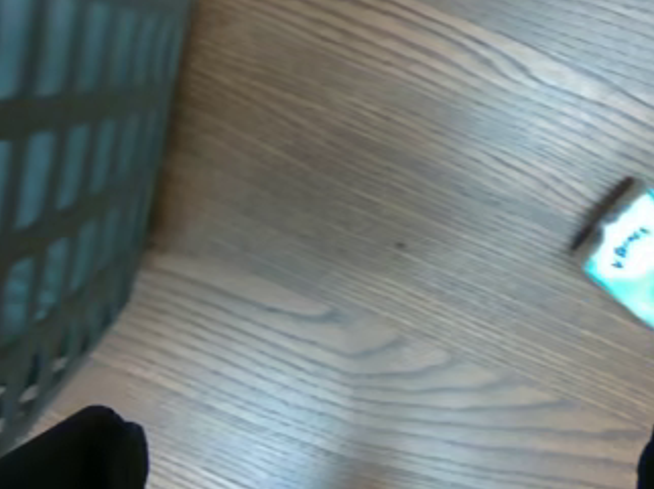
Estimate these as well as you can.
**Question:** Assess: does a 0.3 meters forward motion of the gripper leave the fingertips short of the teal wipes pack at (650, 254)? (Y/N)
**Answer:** N.

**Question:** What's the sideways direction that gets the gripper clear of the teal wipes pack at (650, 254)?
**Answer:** left

